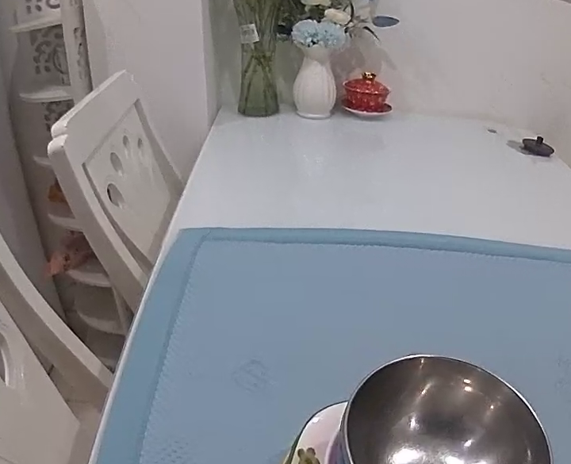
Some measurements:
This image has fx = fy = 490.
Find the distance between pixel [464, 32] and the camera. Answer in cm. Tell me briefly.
In camera coordinates, pixel [464, 32] has a depth of 100.1 cm.
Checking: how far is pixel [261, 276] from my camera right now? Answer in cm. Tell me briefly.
Relative to the camera, pixel [261, 276] sits at a depth of 51.9 cm.
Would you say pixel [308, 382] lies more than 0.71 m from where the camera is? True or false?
false
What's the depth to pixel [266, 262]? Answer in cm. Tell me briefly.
Pixel [266, 262] sits 53.9 cm from the camera.
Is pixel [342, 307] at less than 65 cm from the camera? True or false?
true
